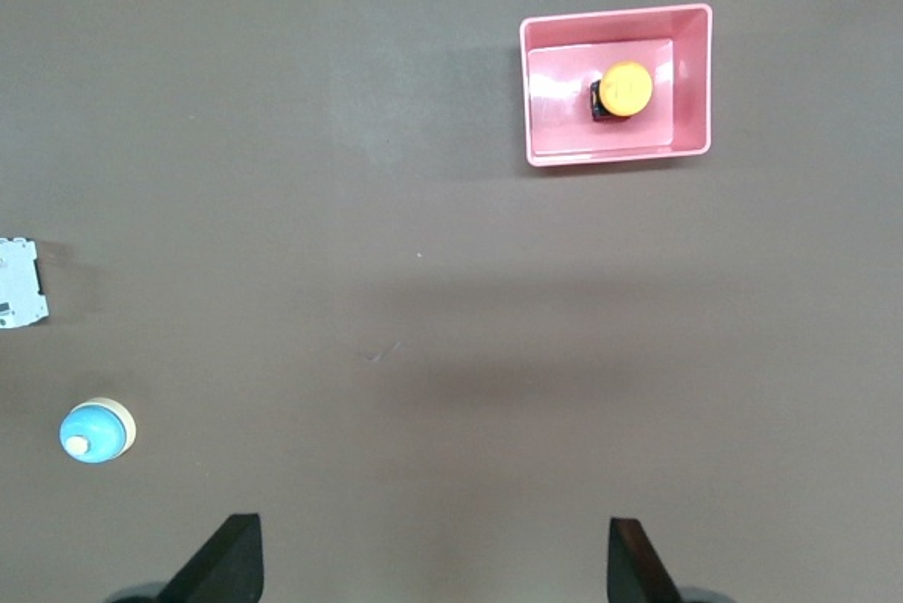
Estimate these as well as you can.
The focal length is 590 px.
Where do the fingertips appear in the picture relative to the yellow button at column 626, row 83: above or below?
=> below
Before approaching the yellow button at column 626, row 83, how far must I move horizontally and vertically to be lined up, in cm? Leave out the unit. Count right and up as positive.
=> 12.3, 20.2
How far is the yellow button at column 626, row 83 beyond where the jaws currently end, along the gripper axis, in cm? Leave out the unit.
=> 30.0
